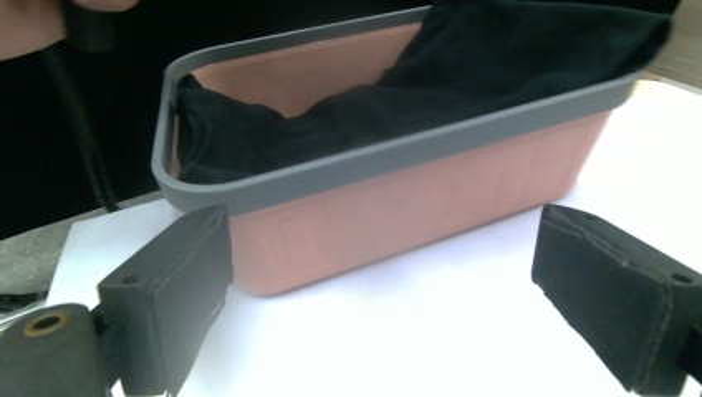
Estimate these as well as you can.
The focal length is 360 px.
What's the spatial distance between the basket located at column 414, row 199 and the cloth located at column 497, row 57, in cm? Return JSON.
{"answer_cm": 15.1}
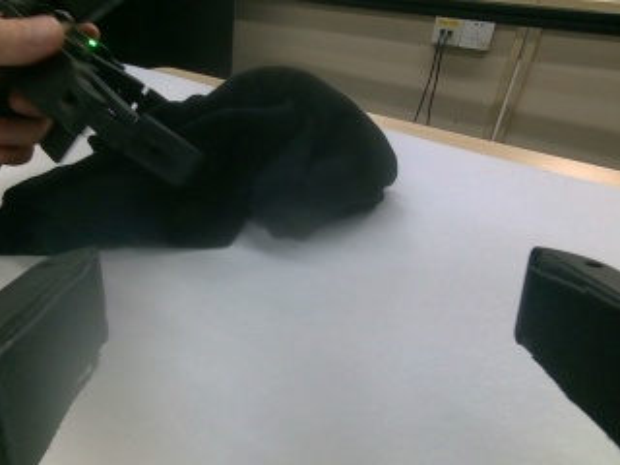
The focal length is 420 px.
What's the spatial distance between the cloth located at column 278, row 161 and the point at column 584, row 49, in cm? Return JSON.
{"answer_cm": 135.3}
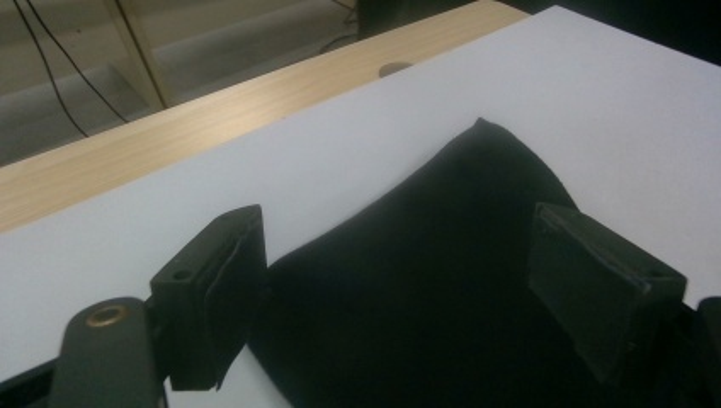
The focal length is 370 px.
What's the spatial distance between the black cloth located at column 442, row 281 and the point at column 63, row 41, in cm? Return JSON.
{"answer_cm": 132.3}
